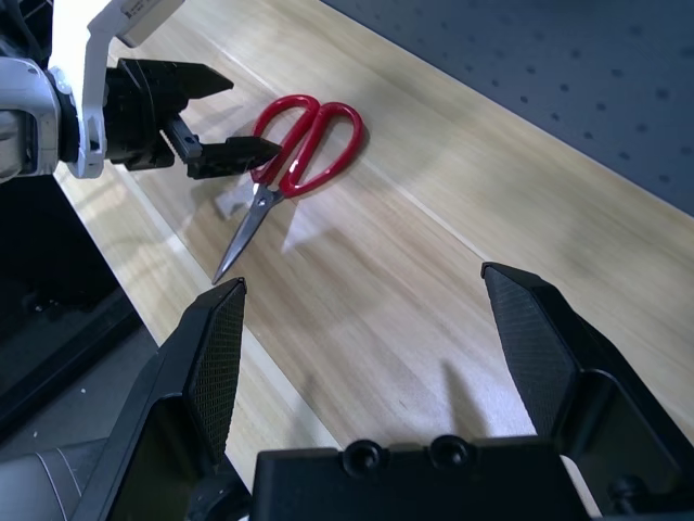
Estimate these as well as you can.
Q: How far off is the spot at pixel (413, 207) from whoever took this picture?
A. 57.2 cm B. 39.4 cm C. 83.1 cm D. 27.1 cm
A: D. 27.1 cm
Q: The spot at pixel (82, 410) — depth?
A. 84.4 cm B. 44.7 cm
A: A. 84.4 cm
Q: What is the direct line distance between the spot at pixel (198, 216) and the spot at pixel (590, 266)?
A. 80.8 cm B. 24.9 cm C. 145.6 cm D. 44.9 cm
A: B. 24.9 cm
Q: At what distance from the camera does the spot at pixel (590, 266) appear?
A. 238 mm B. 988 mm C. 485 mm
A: A. 238 mm
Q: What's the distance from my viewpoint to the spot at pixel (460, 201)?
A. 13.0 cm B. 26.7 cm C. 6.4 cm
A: B. 26.7 cm
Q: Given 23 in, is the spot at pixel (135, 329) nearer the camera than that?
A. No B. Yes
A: A. No
